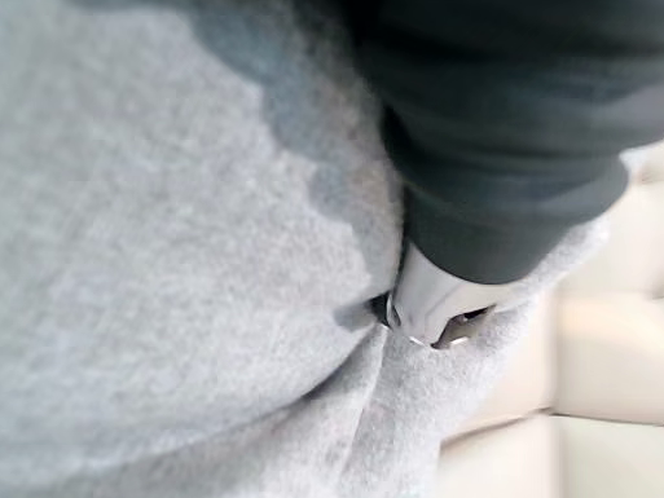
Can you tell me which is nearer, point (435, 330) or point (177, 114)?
point (177, 114)

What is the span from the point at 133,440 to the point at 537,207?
0.078 meters

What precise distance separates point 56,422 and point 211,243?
3.6cm

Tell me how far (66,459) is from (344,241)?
58mm

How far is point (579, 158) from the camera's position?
0.180 feet

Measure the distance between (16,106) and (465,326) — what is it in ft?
0.259

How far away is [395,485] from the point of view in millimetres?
105

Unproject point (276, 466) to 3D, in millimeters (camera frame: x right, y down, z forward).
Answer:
(-11, 45, 82)

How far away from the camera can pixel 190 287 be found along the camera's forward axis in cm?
6.5

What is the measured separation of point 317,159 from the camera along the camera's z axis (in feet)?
0.216

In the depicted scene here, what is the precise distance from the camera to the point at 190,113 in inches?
2.27

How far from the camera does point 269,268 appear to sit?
6.8 centimetres

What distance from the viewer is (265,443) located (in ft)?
0.267

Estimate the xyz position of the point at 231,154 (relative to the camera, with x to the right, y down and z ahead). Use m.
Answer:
(-0.015, -0.015, 0.061)

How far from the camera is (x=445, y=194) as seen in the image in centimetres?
6.1

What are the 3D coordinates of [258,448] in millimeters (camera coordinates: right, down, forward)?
(-15, 40, 80)

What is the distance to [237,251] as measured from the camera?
6.6 cm

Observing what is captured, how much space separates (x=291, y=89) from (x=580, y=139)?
43 mm

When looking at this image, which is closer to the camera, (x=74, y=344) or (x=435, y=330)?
(x=74, y=344)
